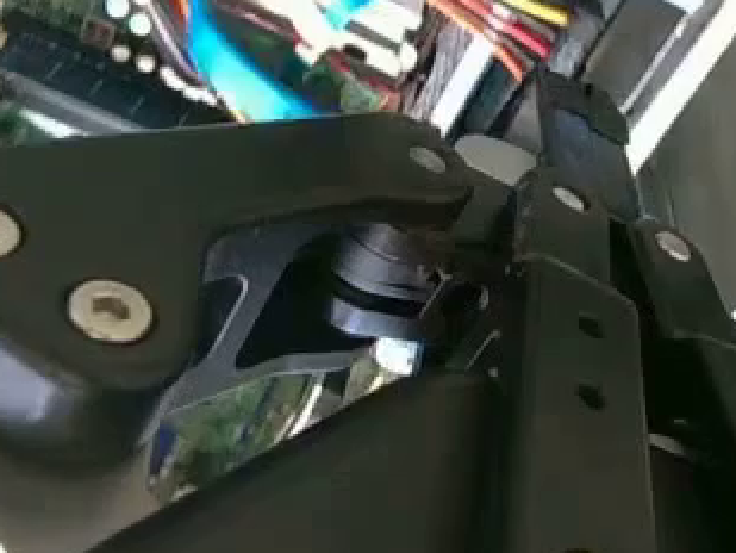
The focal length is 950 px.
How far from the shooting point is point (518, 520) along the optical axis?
7.0 cm

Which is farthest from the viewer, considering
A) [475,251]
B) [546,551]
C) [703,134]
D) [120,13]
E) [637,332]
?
[120,13]

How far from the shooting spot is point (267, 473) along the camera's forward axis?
0.076 metres

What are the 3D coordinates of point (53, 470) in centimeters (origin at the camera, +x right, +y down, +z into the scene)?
(-2.3, 1.4, 7.6)

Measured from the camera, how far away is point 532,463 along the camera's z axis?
7.5 centimetres

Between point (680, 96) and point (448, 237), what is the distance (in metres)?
0.093

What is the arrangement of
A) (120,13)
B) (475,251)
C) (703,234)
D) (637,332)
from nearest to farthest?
(637,332)
(475,251)
(703,234)
(120,13)

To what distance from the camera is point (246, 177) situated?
99 millimetres

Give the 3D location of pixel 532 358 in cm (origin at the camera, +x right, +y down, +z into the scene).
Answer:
(1.5, 0.7, 8.6)

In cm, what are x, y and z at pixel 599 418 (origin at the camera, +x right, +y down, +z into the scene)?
(2.0, 1.2, 8.3)

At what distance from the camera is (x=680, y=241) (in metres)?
0.134

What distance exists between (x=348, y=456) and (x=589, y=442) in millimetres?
20

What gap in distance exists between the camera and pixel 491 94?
19.8 centimetres

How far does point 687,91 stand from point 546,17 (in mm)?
34

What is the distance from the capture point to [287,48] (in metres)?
0.299

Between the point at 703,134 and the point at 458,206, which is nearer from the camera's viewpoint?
the point at 458,206

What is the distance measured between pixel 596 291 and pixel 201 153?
44 mm

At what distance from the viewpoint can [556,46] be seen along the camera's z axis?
180 millimetres

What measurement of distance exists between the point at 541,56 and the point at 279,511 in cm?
13.0

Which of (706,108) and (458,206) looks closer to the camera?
(458,206)

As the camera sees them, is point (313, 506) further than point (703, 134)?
No

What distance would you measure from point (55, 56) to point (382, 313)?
272 millimetres

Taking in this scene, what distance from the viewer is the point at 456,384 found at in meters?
0.090
